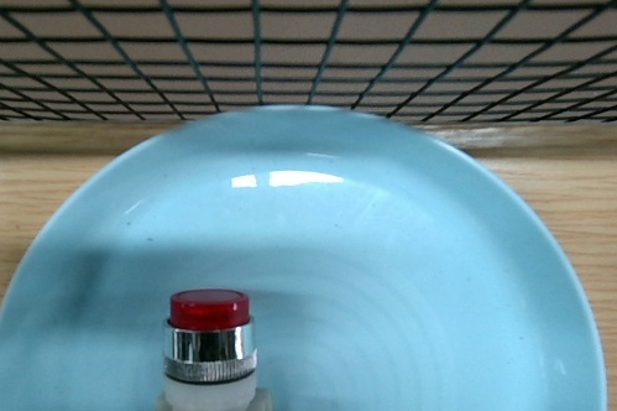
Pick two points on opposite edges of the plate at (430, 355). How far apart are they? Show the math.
Physical size: about 18.1 cm
Edges: (11, 286), (599, 351)
Size in pixels = sqrt((599 - 11)^2 + (351 - 286)^2) = 592 px
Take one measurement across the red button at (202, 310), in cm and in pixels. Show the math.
Physical size: about 2.2 cm
Edges: (171, 310), (249, 310)
Size in pixels = 249 - 171 = 78 px
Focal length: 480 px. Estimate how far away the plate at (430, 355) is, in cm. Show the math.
Depth = focal length * physical size / size in pixels = 480 * 18.1 / 592 = 14.7 cm
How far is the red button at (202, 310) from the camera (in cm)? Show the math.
Depth = focal length * physical size / size in pixels = 480 * 2.2 / 78 = 13.5 cm
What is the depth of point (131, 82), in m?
0.119
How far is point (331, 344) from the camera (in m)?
0.162
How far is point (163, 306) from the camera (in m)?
0.162
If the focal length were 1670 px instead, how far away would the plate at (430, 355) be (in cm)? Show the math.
Depth = focal length * physical size / size in pixels = 1670 * 18.1 / 592 = 51.1 cm
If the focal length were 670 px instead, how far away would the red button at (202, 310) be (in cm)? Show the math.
Depth = focal length * physical size / size in pixels = 670 * 2.2 / 78 = 18.9 cm
